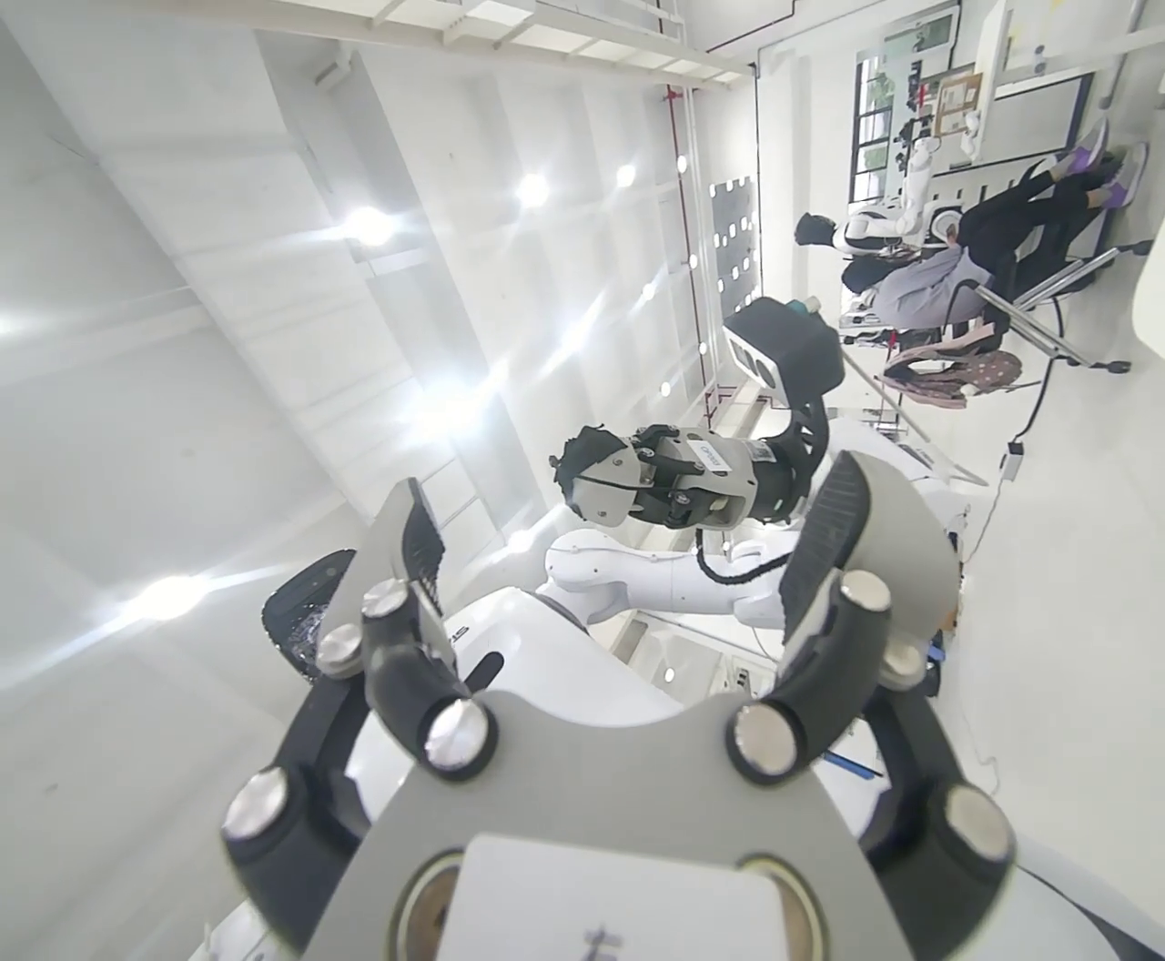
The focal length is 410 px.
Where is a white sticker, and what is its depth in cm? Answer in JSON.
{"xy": [528, 899], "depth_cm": 4.2}
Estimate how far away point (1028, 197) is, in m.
1.95
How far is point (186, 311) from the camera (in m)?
3.06
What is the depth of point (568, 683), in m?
0.40
